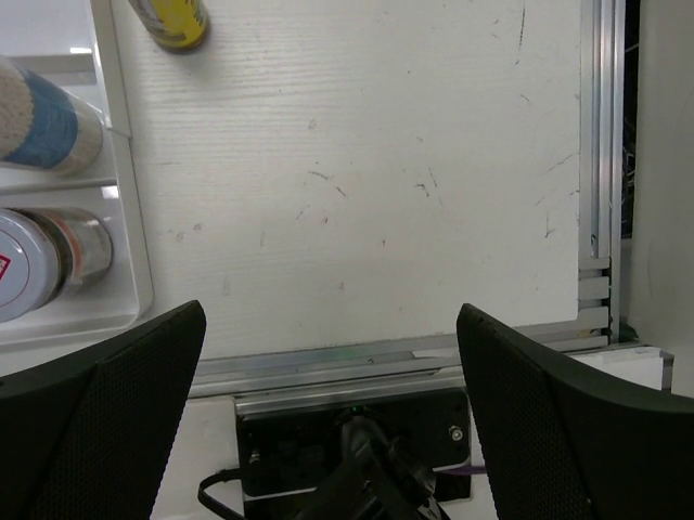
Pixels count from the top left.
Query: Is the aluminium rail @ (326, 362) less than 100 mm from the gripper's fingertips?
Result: no
